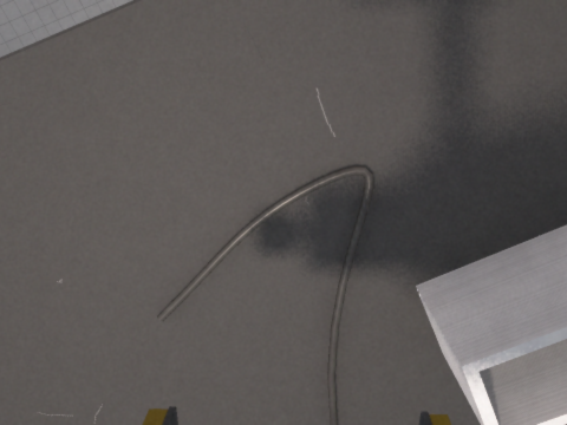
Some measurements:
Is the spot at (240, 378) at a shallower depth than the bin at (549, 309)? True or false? false
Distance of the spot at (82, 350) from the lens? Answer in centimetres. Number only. 29.1
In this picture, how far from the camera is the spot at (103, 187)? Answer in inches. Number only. 9.8
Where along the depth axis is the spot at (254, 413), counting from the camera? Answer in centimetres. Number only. 31.2
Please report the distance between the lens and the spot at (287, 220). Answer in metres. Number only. 0.255
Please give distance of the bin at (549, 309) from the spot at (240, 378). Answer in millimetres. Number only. 210
